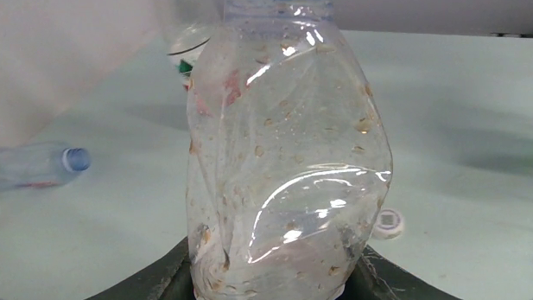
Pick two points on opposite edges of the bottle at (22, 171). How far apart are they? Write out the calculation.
Real span ≈ 5.2 cm
Edge pixels: (20, 147), (24, 186)
Span in the image = √((24 − 20)² + (186 − 147)²) = 39 px
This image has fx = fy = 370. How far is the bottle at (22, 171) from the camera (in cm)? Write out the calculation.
Distance from the camera = focal length × real span ÷ span in the image = 370 × 5.2 ÷ 39 = 49.3 cm
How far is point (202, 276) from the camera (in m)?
0.09
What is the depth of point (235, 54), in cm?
8.0
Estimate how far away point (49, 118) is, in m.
0.63
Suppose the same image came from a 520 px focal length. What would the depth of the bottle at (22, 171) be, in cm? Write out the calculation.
Distance from the camera = focal length × real span ÷ span in the image = 520 × 5.2 ÷ 39 = 69.3 cm
